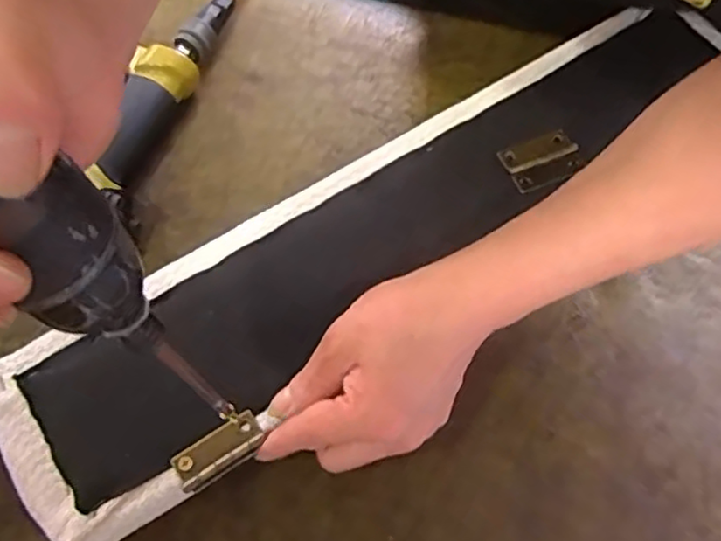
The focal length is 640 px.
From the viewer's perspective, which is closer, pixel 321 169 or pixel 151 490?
pixel 151 490

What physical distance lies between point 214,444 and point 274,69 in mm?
312

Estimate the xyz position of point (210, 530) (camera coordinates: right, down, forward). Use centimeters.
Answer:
(-8.7, 15.0, 36.4)

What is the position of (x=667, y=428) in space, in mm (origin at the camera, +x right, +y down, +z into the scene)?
(190, 98, 385)

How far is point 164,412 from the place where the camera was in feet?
1.183

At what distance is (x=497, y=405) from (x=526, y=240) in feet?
0.417

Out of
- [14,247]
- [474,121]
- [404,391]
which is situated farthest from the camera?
[474,121]

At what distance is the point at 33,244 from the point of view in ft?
0.625

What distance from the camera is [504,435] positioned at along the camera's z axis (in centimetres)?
39.1

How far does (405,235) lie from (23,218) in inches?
10.32

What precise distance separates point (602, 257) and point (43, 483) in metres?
0.320

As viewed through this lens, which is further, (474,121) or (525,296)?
(474,121)

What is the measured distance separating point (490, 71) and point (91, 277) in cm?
39.8

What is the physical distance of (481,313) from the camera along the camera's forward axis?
1.065ft

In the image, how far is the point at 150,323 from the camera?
0.256 meters

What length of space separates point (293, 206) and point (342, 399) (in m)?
0.148

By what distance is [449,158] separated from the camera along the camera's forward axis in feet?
1.435

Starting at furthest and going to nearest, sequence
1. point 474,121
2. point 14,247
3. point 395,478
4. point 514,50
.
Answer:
point 514,50, point 474,121, point 395,478, point 14,247

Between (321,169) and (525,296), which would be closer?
(525,296)

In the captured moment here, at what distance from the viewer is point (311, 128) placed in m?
0.496

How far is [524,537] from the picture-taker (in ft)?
1.186

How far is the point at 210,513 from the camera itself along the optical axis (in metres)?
0.368

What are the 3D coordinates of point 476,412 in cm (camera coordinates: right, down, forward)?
(7.3, 8.9, 39.6)
